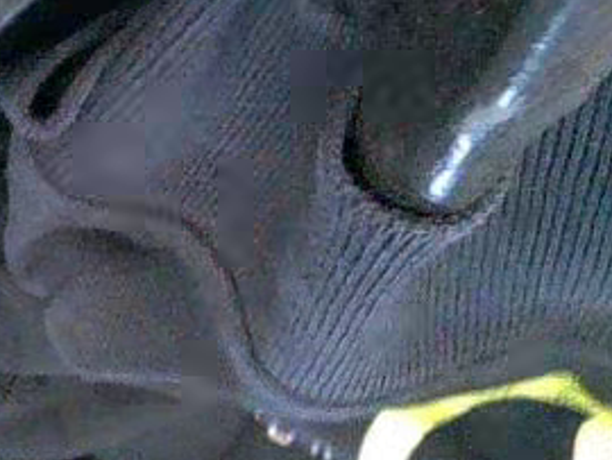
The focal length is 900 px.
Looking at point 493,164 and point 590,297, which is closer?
point 493,164

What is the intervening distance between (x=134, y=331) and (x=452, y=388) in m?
0.048

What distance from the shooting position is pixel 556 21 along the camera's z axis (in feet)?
0.219

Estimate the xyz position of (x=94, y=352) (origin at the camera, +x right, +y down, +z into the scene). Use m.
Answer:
(-0.034, 0.020, 0.142)

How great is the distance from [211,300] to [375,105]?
48 mm

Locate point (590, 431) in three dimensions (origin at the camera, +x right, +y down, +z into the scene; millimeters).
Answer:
(44, 32, 153)

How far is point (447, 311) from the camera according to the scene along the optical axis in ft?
0.391

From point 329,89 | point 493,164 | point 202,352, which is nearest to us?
point 493,164

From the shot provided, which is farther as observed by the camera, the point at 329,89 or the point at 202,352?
the point at 202,352

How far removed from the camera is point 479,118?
76mm

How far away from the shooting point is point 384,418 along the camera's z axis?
15.0cm

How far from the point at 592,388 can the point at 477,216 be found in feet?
0.242

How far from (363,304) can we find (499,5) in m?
0.048

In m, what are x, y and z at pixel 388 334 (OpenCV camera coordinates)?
(0.010, 0.013, 0.118)

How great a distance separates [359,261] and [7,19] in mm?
48

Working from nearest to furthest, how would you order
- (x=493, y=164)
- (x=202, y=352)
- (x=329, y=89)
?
(x=493, y=164)
(x=329, y=89)
(x=202, y=352)

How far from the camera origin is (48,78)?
0.106 m

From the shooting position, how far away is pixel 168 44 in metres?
0.111

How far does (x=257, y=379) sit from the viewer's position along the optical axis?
0.411 ft

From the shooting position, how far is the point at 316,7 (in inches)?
3.76

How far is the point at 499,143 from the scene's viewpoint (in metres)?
0.078

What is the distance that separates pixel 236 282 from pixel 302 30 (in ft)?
0.123
